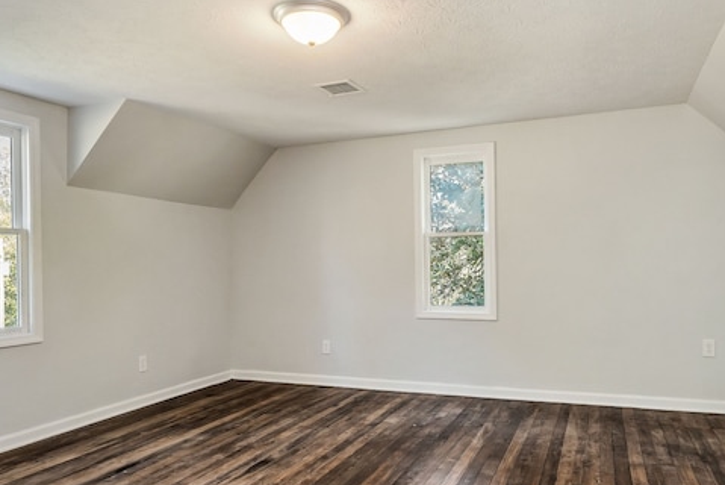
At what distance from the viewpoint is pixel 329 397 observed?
15.4ft

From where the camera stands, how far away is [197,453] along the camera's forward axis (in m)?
3.36

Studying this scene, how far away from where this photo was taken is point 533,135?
4.50m

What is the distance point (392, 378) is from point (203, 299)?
2042 mm

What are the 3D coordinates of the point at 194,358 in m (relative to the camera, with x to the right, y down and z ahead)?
(-1.62, 1.14, 5.21)

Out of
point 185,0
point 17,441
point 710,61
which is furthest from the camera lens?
point 17,441

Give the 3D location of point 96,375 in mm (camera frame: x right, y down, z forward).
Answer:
(-2072, 1043, 4231)

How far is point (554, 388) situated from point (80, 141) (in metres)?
4.19

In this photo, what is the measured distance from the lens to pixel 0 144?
3817mm

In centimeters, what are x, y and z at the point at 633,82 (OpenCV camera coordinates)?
(185, -109, 353)

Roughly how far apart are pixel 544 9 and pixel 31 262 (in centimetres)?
366

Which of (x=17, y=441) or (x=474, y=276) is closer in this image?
(x=17, y=441)

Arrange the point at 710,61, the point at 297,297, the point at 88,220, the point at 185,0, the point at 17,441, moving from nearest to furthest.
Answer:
the point at 185,0 → the point at 710,61 → the point at 17,441 → the point at 88,220 → the point at 297,297

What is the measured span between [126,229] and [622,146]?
4164mm

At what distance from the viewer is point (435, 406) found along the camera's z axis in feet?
14.1

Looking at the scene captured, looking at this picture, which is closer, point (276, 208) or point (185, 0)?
point (185, 0)

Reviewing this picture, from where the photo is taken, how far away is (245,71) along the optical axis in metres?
3.44

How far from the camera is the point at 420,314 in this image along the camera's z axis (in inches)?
191

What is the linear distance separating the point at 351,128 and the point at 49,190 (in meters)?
2.39

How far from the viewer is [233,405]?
4.53 metres

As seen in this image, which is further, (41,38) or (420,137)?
(420,137)

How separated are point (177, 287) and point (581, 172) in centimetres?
377

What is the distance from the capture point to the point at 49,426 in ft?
12.5
